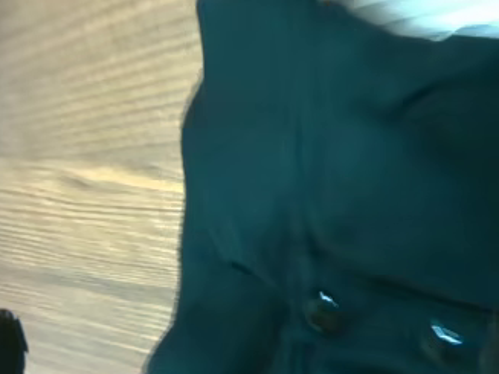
finger alignment to the garment at (386, 150):
Right: 0.042 m and up: 0.008 m
the garment at (386, 150) camera distance:
0.157 m
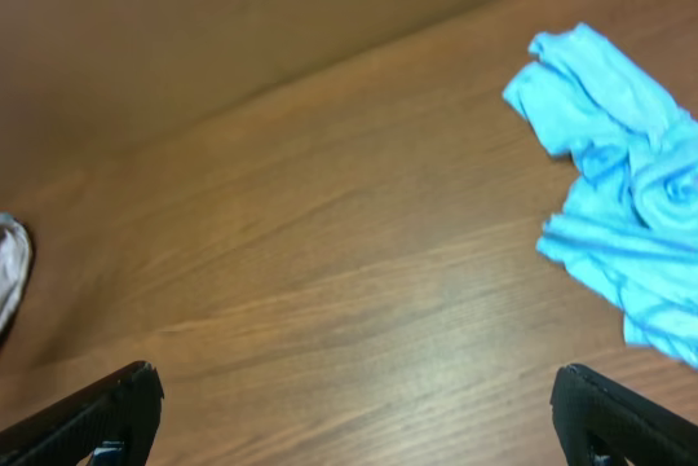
the cloth at (657, 246) camera distance:
0.412 m
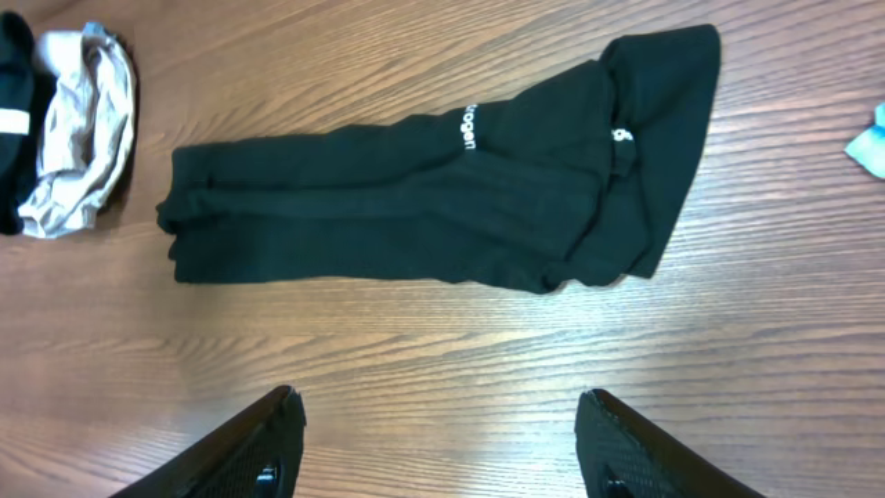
the cloth at (523, 201) camera distance:
0.355 m
